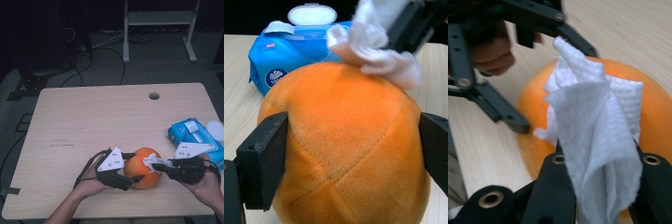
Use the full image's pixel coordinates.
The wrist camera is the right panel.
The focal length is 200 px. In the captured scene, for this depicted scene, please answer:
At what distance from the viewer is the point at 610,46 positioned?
0.358m

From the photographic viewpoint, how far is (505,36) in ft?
0.636

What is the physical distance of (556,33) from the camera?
160 millimetres

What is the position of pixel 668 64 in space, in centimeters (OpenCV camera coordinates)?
(17.4, -7.7, 31.2)

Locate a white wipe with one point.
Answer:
(595,135)

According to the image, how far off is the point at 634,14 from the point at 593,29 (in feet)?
0.342

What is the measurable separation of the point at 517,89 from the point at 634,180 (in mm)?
275

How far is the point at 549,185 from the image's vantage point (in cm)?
6.2

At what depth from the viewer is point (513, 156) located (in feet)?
0.791

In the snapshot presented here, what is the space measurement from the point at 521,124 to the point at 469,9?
0.098 m

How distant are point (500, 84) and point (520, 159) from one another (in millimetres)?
140

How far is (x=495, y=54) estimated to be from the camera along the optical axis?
0.645 ft

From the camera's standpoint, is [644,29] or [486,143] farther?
[644,29]

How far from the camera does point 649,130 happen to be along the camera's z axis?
10.1 centimetres

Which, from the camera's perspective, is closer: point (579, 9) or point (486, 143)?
point (486, 143)

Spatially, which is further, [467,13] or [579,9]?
[579,9]

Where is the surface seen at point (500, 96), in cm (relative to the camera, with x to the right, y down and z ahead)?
(-3.6, -0.9, 12.7)

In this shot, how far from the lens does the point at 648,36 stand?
0.365 m
